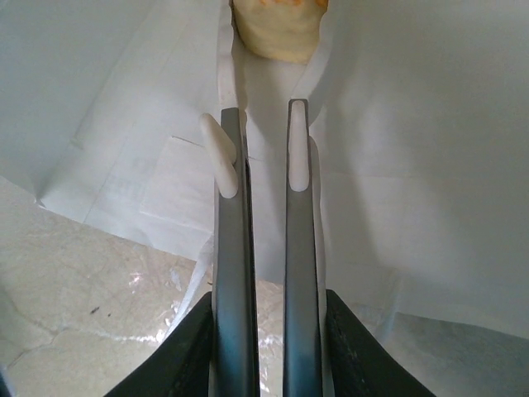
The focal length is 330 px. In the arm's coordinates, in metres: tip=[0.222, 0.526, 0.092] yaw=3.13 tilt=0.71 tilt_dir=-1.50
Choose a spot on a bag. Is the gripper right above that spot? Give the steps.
Bag: at (413, 124)
Going straight down, the gripper lands at: (269, 307)
Offset right in the image ≈ 0.081 m
Offset up in the image ≈ 0.094 m
Image right, in the arm's axes = (cos(yaw), sin(yaw)) = (cos(3.13), sin(3.13)) = (-1.000, 0.012)
Image up, in the arm's axes = (-sin(yaw), cos(yaw)) = (-0.012, -1.000)
Move = offset right · image right + offset up · image up = 0.081 · (-1.000, 0.012) + 0.094 · (-0.012, -1.000) = (-0.082, -0.093) m
Goal = tip + move = (0.222, 0.526) + (-0.082, -0.093) = (0.140, 0.433) m
Length of the move = √((-0.082)² + (-0.093)²) = 0.124 m
Lined up (within 0.02 m)? 0.124 ≥ 0.02, so no
